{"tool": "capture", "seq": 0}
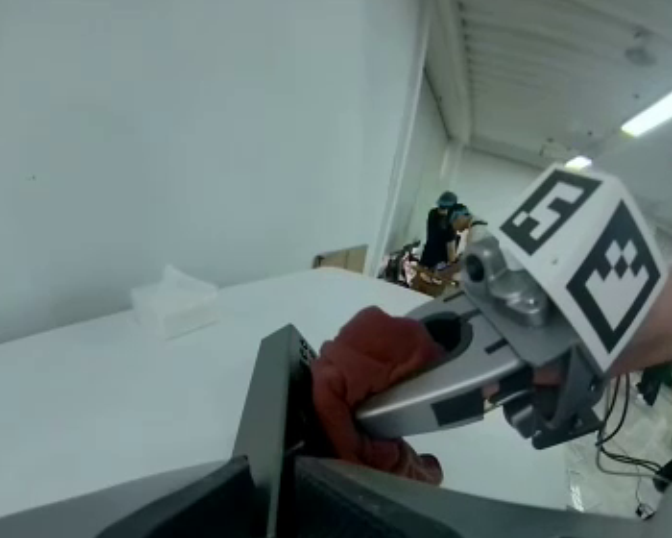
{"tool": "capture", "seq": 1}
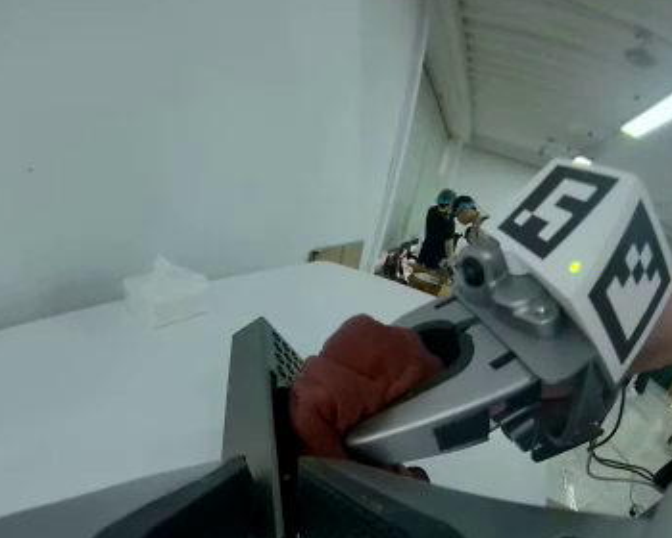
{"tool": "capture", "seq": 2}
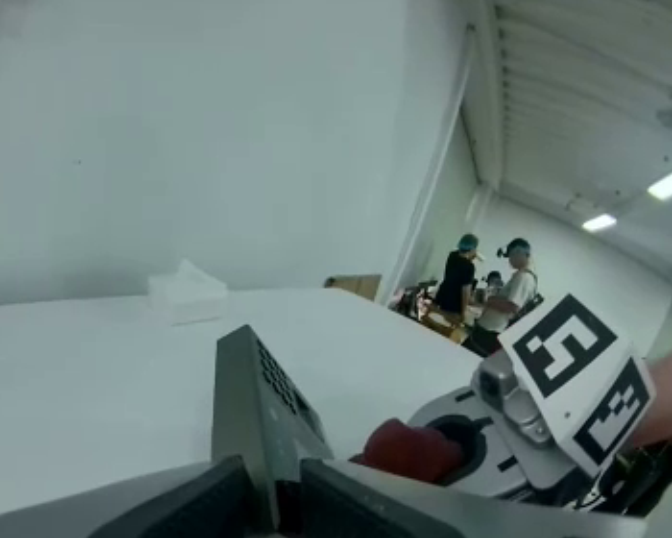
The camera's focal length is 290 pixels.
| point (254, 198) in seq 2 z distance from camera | 69.1 cm. |
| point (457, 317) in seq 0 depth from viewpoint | 18.6 cm. |
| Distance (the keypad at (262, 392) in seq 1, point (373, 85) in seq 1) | 142.6 cm. |
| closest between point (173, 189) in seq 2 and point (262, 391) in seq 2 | Point (262, 391) in seq 2. |
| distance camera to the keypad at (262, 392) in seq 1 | 11.8 cm. |
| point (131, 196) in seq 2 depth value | 42.8 cm. |
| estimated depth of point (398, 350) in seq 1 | 14.5 cm. |
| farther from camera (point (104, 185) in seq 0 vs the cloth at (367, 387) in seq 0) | Point (104, 185) in seq 0. |
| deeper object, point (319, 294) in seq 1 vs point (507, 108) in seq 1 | Point (507, 108) in seq 1. |
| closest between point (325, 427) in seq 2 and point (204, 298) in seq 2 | Point (325, 427) in seq 2. |
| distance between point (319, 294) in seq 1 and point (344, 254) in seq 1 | 90.1 cm. |
